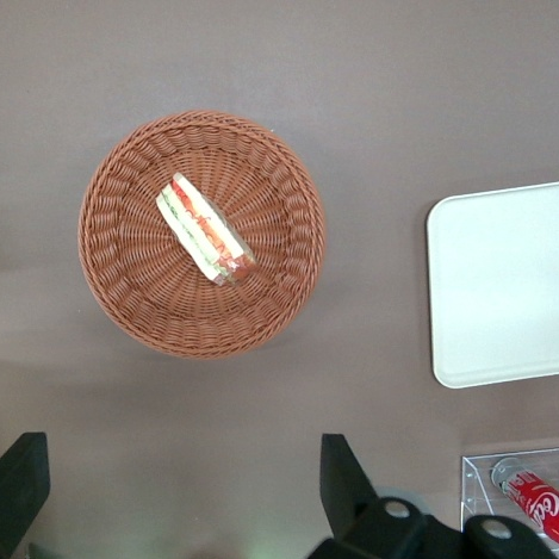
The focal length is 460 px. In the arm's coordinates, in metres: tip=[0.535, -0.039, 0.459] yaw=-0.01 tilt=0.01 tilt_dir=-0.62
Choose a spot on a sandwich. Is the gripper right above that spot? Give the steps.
Sandwich: at (204, 229)
Where the gripper would land: (209, 273)
Error right in the image ≈ -0.004 m
Error up in the image ≈ 0.061 m
Image right, in the arm's axes = (cos(yaw), sin(yaw)) = (cos(-0.01), sin(-0.01)) = (1.000, -0.010)
Image up, in the arm's axes = (-sin(yaw), cos(yaw)) = (0.010, 1.000)
Move = error right · image right + error up · image up = -0.004 · (1.000, -0.010) + 0.061 · (0.010, 1.000) = (-0.003, 0.061) m
New position = tip + move = (0.535, -0.039) + (-0.003, 0.061) = (0.532, 0.022) m
Length of the move = √((-0.003)² + 0.061²) = 0.061 m
Lined up (within 0.02 m)? 0.061 ≥ 0.02, so no
